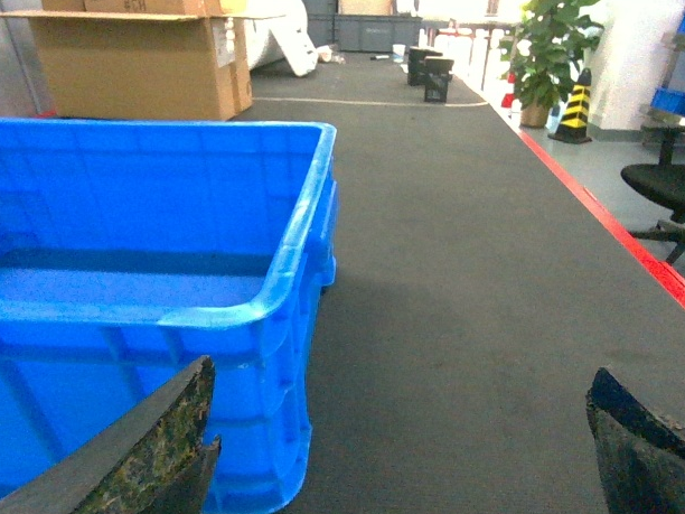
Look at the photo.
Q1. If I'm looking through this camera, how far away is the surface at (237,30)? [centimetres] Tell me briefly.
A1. 124.5 cm from the camera.

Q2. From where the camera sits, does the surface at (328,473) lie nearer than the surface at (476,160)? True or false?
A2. true

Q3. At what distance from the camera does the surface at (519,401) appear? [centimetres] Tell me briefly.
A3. I'd say 36.9 cm.

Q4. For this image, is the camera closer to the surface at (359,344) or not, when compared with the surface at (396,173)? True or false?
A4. true

